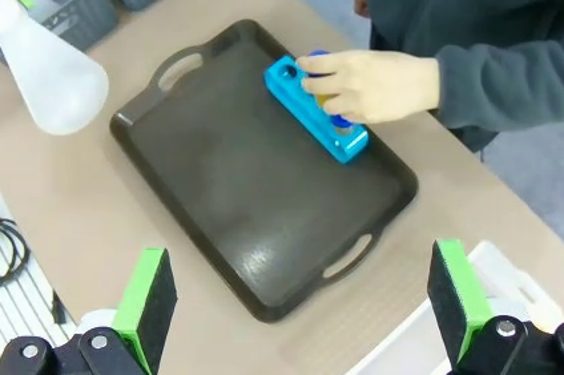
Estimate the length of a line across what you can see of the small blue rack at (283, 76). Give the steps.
True size ~ 17.5 cm
Edges: (271, 67), (360, 152)
Size in the image = sqrt((360 - 271)**2 + (152 - 67)**2) = 123 px
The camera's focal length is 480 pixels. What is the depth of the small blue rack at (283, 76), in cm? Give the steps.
Depth = focal length * true size / size in the image = 480 * 17.5 / 123 = 68.3 cm
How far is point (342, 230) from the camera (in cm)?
64.2
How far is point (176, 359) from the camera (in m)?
0.581
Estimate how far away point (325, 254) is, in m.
0.630
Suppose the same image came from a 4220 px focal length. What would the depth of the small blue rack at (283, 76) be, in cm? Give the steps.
Depth = focal length * true size / size in the image = 4220 * 17.5 / 123 = 600.4 cm
